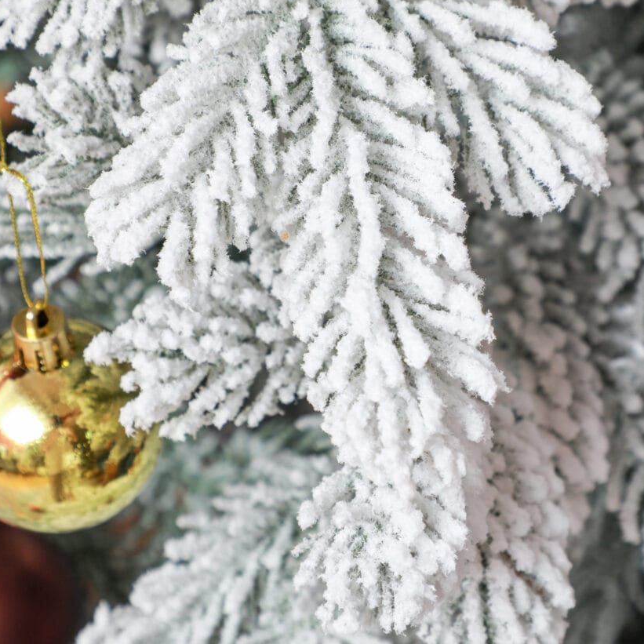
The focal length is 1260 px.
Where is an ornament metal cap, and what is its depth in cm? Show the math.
Position in the image: (41, 337)
Opposite edges: (34, 303), (49, 371)
Size in pixels = sqrt((49 - 34)**2 + (371 - 303)**2) = 70 px
Actual size ~ 2.0 cm
Depth = focal length * actual size / size in pixels = 1260 * 2.0 / 70 = 36.0 cm
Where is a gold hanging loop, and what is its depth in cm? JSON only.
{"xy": [13, 218], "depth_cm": 33.1}
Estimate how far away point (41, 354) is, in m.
0.354
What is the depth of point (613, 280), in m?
0.408
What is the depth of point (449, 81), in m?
0.292
